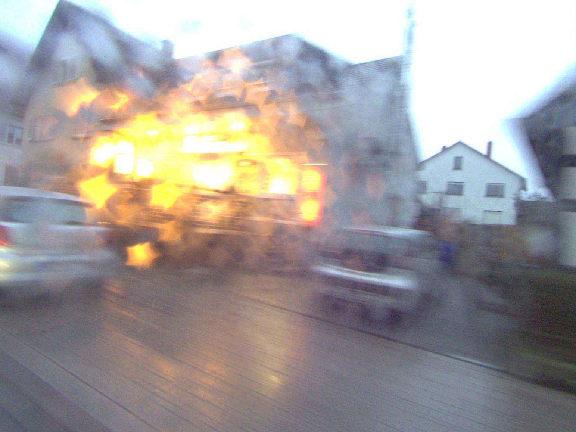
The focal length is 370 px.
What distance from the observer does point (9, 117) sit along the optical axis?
3356 cm

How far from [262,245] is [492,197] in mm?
35307

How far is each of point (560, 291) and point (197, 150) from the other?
11.0 metres

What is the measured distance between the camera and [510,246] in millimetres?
9566

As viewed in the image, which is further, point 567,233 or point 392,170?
point 392,170

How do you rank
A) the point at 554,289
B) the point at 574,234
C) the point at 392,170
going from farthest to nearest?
the point at 392,170
the point at 574,234
the point at 554,289

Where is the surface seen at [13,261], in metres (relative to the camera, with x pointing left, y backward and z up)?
(3.26, -4.58, -0.53)

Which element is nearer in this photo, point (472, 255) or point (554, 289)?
point (554, 289)

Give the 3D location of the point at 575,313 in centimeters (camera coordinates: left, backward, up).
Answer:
(-296, -359, -97)

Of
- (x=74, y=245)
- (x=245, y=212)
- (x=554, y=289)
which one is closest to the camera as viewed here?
(x=554, y=289)

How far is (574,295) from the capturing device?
3.60 meters

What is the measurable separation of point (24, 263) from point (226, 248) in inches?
210

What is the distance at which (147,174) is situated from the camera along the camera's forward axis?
15127 millimetres

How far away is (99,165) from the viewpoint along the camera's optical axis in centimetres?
1667

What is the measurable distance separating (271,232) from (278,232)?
0.40 meters

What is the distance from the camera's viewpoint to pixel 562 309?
3.64 meters

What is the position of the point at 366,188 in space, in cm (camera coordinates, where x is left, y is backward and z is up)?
(-259, -1195, 87)

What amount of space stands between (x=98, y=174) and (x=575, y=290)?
56.8 feet

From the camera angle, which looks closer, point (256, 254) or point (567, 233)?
point (567, 233)

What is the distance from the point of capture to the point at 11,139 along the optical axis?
119ft

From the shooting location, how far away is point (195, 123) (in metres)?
11.3

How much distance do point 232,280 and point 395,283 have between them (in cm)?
376

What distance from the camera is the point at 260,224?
1081cm
